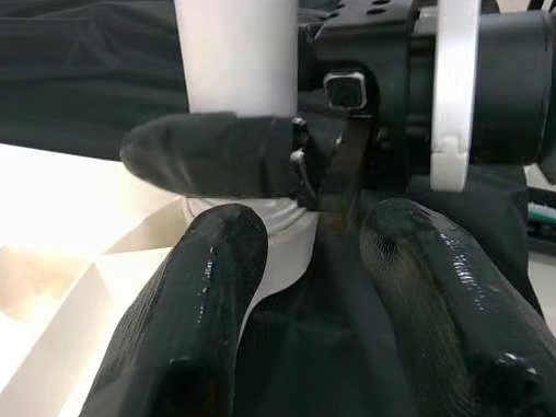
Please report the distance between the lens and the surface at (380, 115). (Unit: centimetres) 12.5 cm
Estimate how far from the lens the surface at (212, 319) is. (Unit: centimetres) 6.2 cm
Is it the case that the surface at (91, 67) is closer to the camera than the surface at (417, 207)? nope
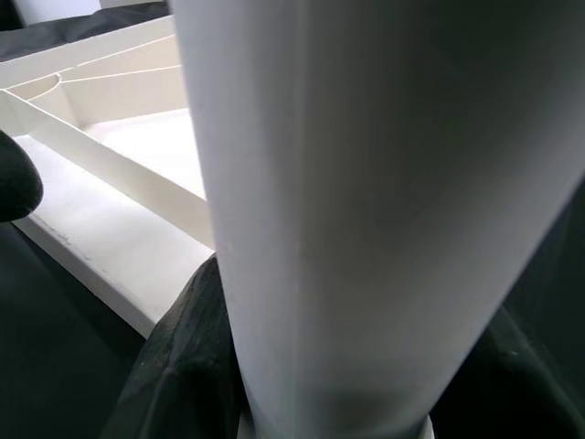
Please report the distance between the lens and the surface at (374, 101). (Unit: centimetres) 4.1 cm
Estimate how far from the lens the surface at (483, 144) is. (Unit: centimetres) 4.3 cm
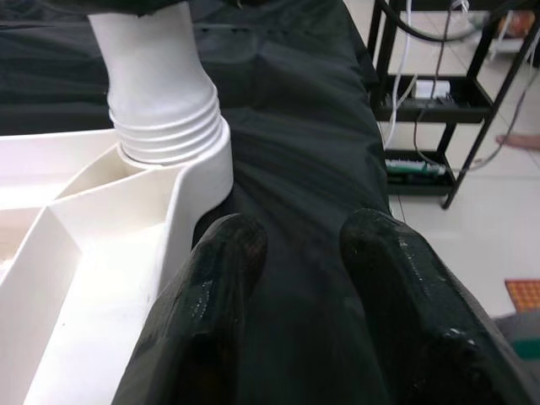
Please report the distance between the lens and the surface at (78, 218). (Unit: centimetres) 18.8 cm
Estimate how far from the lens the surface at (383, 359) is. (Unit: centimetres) 7.4 cm
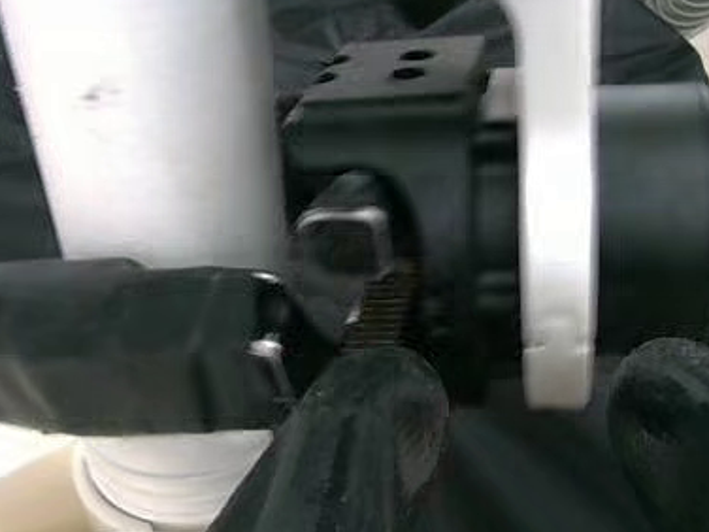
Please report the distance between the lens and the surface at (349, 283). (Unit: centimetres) 10.6 cm
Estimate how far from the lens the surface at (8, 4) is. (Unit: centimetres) 10.9 cm
